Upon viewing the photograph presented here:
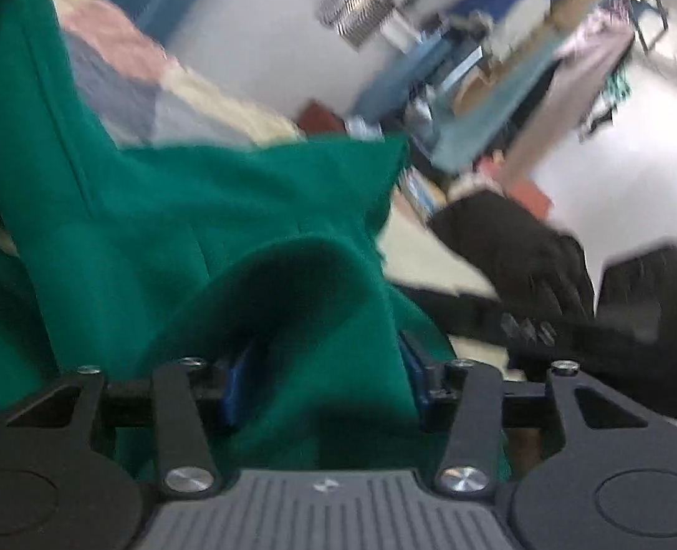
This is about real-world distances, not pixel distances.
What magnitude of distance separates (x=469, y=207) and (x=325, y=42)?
166.4 centimetres

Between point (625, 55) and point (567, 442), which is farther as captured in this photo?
point (625, 55)

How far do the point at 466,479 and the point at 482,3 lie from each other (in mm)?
1740

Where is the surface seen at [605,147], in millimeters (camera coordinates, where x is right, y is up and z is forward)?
(1549, 706, 2326)

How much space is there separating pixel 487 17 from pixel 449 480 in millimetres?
1623

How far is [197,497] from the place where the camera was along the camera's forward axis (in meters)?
0.059

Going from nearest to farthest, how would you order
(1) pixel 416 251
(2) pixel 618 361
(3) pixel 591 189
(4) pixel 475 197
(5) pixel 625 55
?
(2) pixel 618 361 → (1) pixel 416 251 → (4) pixel 475 197 → (5) pixel 625 55 → (3) pixel 591 189

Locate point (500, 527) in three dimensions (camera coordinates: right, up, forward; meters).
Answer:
(0.021, -0.034, 0.053)

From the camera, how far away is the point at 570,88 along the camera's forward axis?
1737mm

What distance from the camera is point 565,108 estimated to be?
1744 millimetres

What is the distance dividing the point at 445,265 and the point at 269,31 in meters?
1.908

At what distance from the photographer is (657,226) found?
2.003 metres

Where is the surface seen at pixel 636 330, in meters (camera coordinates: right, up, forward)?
(0.161, -0.033, 0.217)

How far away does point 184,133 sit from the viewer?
54.3cm

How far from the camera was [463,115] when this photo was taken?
5.689 ft

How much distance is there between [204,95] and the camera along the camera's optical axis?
0.662m

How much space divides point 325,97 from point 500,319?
2500 mm

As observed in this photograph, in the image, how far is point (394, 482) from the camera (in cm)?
6.4

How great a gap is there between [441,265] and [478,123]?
1244 mm

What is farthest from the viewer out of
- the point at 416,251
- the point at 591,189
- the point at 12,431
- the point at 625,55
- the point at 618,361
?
the point at 591,189

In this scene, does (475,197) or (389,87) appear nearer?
(475,197)

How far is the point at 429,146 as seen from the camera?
2.116 metres
